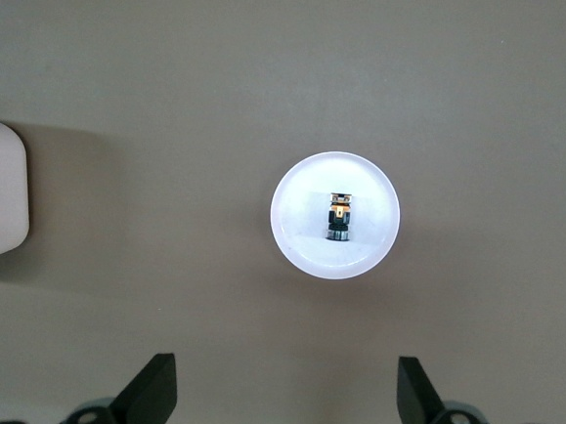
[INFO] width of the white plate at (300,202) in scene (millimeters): 184
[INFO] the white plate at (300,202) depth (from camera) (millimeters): 551
